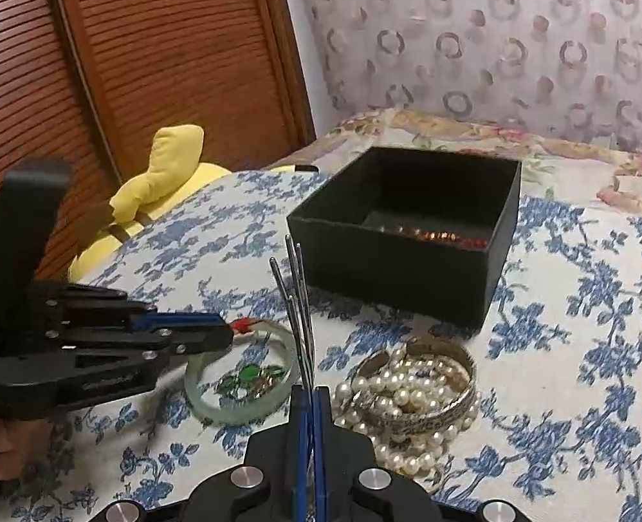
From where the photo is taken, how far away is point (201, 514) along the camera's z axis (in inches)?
2.44

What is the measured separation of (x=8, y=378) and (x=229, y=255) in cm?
23.5

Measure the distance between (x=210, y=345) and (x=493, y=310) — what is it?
0.174 m

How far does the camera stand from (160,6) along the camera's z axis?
84.6 centimetres

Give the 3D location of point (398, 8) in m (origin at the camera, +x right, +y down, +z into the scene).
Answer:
(0.417, -1.359, 1.779)

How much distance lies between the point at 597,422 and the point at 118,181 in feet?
3.369

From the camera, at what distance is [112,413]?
21.5 centimetres

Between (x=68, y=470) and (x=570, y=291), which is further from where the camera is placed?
(x=570, y=291)

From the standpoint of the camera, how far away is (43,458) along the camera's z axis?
18.9 centimetres

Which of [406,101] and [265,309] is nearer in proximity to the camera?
[265,309]

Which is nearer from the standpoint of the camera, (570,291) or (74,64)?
(570,291)

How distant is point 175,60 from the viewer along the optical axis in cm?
94.0

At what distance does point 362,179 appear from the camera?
1.066 ft

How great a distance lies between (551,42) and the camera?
1486 mm

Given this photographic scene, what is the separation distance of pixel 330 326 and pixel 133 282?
20.6 cm

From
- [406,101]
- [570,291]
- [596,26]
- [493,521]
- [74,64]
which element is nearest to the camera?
[493,521]

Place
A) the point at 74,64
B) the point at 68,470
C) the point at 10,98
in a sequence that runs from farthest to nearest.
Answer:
the point at 74,64
the point at 10,98
the point at 68,470

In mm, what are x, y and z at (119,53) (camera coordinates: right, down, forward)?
(-482, -521, 785)

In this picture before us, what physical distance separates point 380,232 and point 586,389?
14.3cm

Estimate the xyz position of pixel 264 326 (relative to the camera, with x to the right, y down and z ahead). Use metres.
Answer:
(-0.037, 0.043, 0.255)

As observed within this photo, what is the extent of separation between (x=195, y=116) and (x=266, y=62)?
0.383 meters

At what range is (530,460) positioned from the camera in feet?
0.478

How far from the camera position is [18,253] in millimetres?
121
